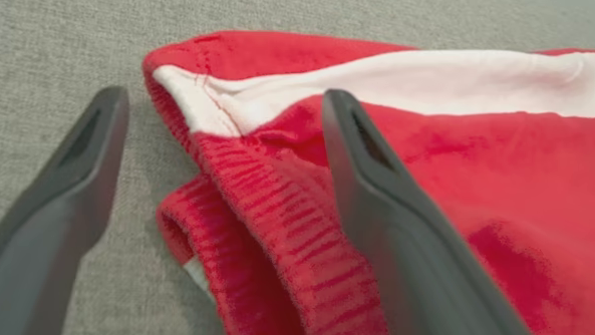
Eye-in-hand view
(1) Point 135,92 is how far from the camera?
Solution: About 0.145 meters
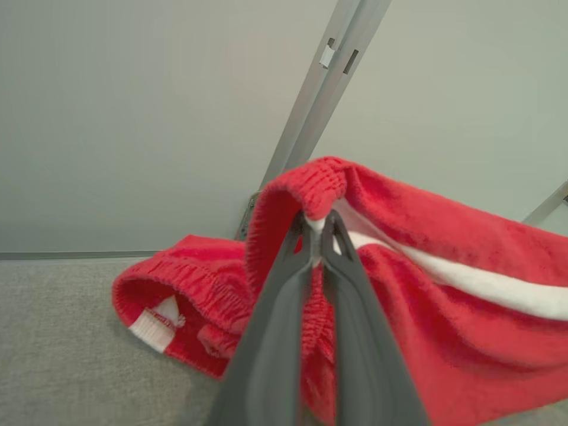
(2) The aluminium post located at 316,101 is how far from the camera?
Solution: About 0.417 meters
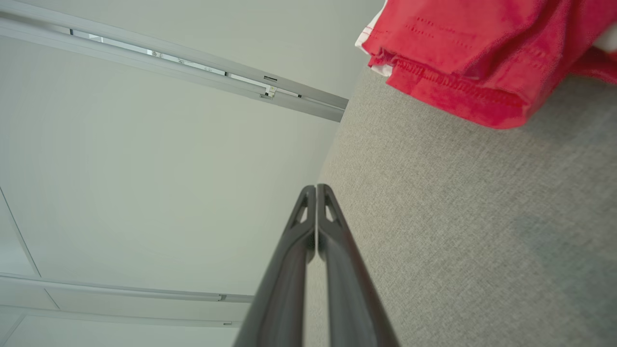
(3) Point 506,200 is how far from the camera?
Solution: About 0.131 meters
